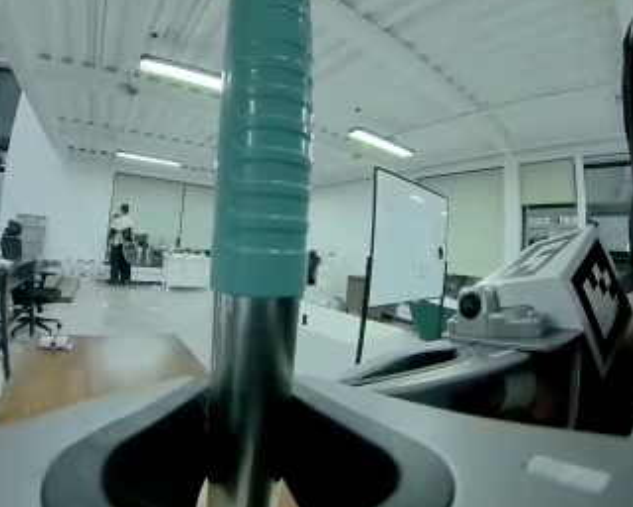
More than 0.1 m between the camera and the mop handle near [258, 133]? True or false?
=> False
Camera distance of the spot at pixel [36, 296]?
=> It's 2.07 m away.
Does the spot at pixel [355, 424] lie beyond 0.057 m of the camera? True or false?
=> True
Which of these is closer to the viewer: the spot at pixel [28, 391] or the spot at pixel [315, 355]?
=> The spot at pixel [28, 391] is closest.
What distance separates the spot at pixel [412, 80] from the camera?
=> About 2.41 m from the camera.
